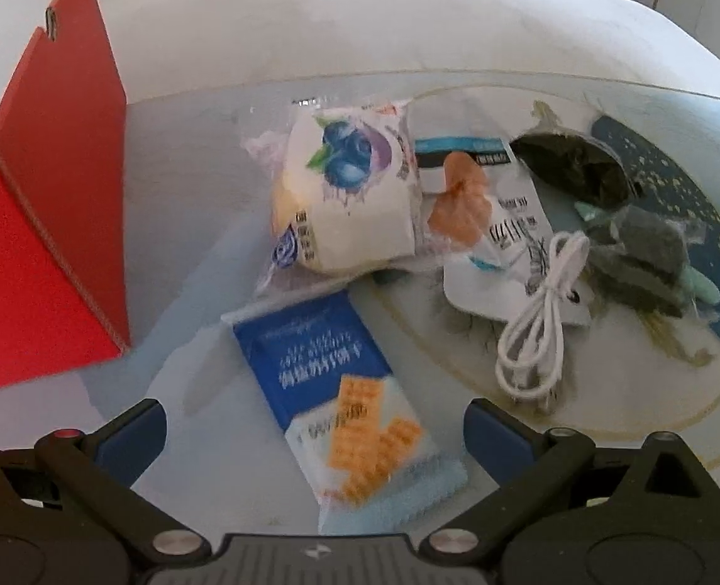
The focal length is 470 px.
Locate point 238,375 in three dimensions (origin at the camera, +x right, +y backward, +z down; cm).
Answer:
(-4.4, -16.6, 3.0)

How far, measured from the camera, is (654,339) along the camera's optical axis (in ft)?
0.59

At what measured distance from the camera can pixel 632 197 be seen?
0.642 feet

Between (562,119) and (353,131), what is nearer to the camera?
(353,131)

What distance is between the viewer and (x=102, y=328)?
0.484 feet

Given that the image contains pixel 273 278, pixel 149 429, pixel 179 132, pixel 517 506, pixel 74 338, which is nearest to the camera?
pixel 517 506

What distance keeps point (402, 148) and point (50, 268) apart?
12.9cm

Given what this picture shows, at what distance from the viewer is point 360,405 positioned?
15.6cm

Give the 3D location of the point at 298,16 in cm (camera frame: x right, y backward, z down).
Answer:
(-4.8, -35.3, -23.7)

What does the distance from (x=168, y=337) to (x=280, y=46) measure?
9.87 inches

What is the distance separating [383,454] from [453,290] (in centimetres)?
6.7

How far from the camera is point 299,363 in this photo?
0.17 meters

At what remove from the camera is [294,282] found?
18.5cm

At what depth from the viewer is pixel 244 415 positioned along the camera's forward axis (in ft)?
0.52

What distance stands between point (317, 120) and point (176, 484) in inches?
5.68

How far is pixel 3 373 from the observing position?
14.5cm

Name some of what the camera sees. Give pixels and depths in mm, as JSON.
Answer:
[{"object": "glossy table", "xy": [195, 29], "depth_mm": 343}]

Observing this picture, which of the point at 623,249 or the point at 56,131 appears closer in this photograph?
the point at 56,131
